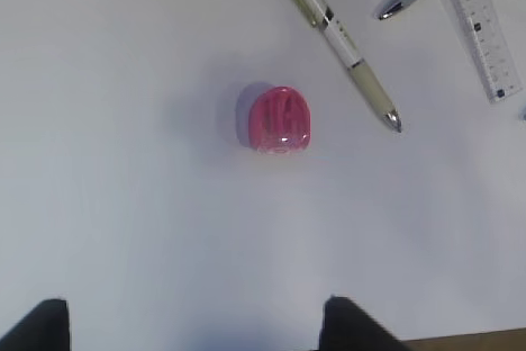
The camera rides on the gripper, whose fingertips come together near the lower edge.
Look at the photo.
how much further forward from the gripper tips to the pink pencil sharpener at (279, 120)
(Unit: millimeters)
236 mm
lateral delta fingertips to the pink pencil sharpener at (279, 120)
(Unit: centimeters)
right 5.4 cm
